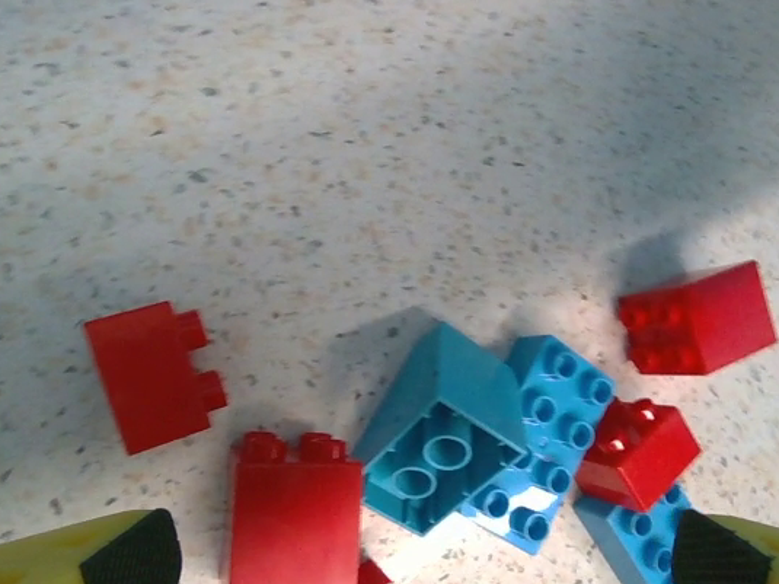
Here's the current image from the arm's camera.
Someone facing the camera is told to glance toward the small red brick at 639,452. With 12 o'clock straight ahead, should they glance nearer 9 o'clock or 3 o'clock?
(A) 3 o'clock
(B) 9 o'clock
(B) 9 o'clock
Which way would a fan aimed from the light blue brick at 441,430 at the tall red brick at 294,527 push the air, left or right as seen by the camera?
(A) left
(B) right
(A) left
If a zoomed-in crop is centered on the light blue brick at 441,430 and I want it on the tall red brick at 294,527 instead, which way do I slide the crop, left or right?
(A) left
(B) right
(A) left
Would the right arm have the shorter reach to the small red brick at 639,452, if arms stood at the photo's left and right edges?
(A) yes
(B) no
(A) yes
